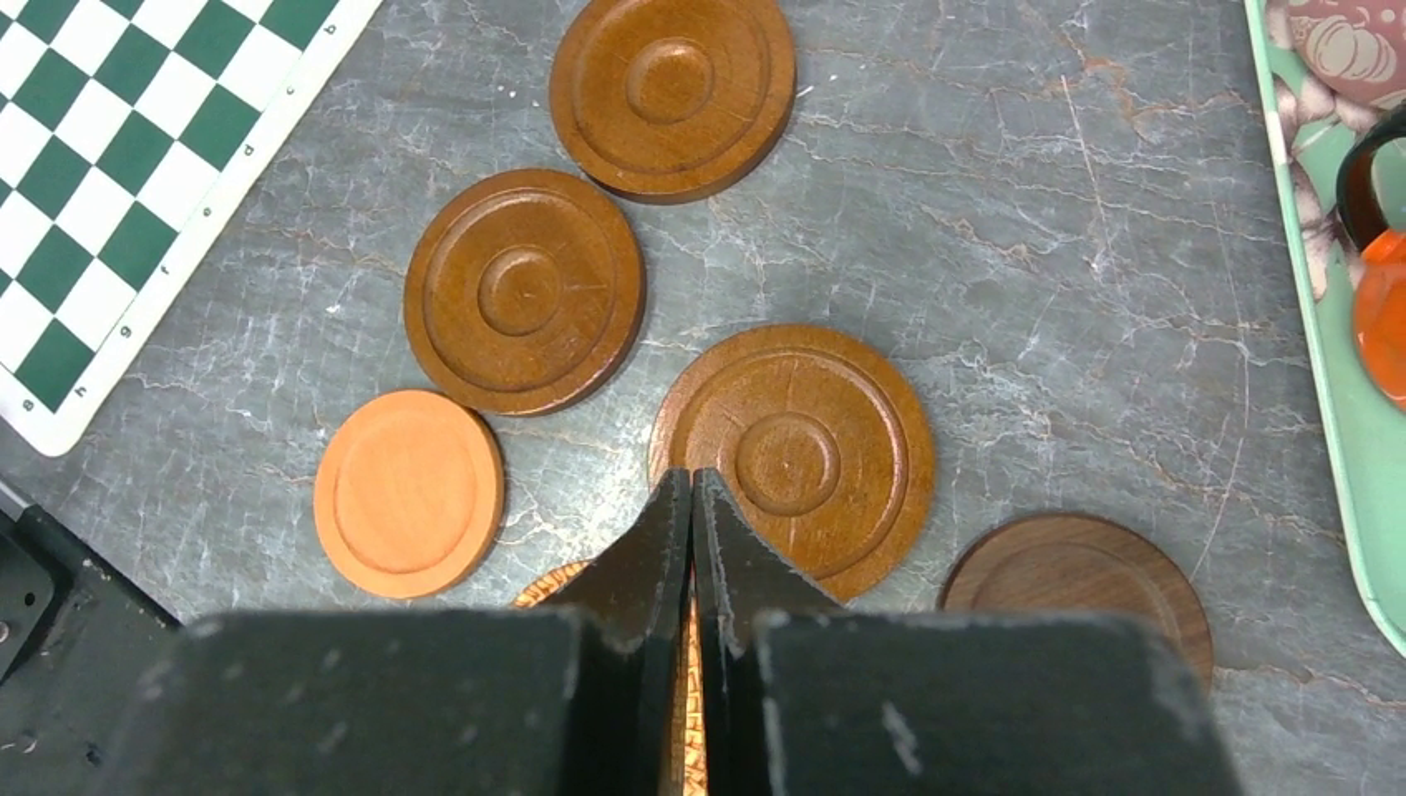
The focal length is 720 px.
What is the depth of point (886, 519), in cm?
26.5
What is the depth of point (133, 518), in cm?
34.3
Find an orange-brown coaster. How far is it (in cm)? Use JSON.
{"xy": [407, 490], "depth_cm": 30.9}
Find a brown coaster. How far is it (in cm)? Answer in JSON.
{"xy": [675, 67], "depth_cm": 31.3}
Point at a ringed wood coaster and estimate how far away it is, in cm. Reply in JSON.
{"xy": [524, 281], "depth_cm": 31.3}
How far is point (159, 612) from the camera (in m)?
0.331
